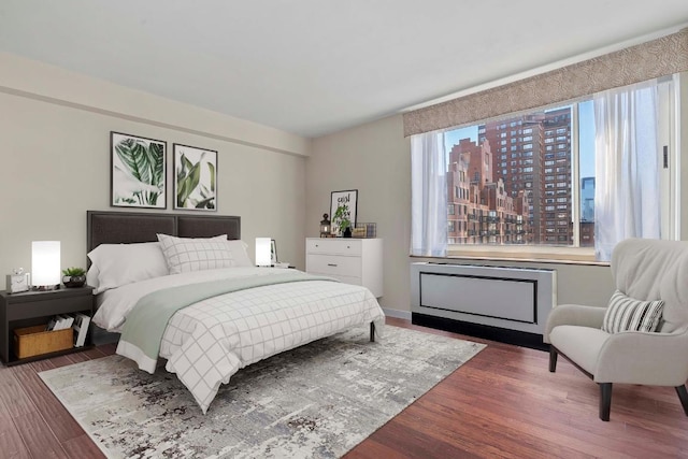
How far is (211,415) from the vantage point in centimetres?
198

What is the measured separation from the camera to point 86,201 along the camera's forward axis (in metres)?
3.44

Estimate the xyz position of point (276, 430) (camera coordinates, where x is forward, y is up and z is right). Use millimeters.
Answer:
(1845, -1038, -347)

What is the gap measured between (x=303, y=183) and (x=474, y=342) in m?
3.40

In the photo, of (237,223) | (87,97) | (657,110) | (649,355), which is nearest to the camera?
(649,355)

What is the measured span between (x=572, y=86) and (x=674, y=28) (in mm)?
696

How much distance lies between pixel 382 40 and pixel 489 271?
229 cm

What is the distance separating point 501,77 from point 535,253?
1.73 metres

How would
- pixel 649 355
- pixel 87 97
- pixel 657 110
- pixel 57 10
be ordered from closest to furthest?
pixel 649 355 < pixel 57 10 < pixel 657 110 < pixel 87 97

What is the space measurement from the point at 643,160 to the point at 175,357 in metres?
3.64

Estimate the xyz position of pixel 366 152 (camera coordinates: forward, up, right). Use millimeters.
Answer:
(4770, 1034, 294)

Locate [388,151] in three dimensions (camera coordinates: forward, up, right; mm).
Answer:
(4523, 994, 565)

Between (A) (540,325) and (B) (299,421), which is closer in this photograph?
(B) (299,421)

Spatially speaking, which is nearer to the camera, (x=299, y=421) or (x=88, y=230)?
(x=299, y=421)

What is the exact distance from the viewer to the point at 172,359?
206cm

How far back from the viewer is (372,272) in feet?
14.6

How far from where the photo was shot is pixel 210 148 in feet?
14.4

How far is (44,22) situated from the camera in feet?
8.01

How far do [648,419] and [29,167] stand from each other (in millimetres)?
4818

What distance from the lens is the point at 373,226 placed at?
184 inches

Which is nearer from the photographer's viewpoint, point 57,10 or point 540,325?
point 57,10

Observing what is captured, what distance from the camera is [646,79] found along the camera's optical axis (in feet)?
9.04

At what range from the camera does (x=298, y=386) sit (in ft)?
7.75
